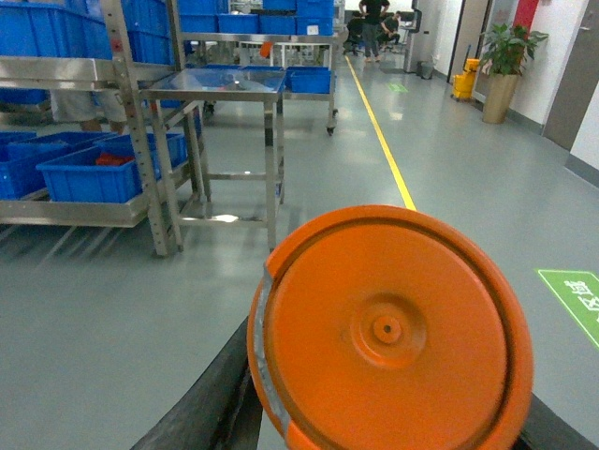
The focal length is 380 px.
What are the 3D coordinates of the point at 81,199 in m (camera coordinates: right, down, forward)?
(-0.935, -0.142, 1.560)

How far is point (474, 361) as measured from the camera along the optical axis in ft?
0.212

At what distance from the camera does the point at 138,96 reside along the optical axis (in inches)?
57.38

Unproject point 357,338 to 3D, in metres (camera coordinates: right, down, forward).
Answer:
(0.009, 0.019, 0.067)

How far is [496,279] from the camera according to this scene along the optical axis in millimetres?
65

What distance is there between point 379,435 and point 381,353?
13 millimetres

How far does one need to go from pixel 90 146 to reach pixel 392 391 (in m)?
2.350

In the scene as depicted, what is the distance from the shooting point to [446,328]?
0.066m

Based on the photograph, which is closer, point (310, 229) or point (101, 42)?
point (310, 229)

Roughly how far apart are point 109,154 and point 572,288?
7.647 ft

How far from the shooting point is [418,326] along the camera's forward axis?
0.066 m

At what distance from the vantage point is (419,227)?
6.6 cm

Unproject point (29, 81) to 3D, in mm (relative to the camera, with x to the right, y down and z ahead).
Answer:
(-944, -520, 1278)

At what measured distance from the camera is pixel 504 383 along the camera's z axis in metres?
0.063

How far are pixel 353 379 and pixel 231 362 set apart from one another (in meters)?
0.023

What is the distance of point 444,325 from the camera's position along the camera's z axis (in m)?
0.066

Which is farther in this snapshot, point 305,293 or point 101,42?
point 101,42

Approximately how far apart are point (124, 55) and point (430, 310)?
1.596 m

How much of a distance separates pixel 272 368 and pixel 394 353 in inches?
0.85

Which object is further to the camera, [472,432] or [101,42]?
[101,42]

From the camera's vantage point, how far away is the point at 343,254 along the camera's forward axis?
67mm
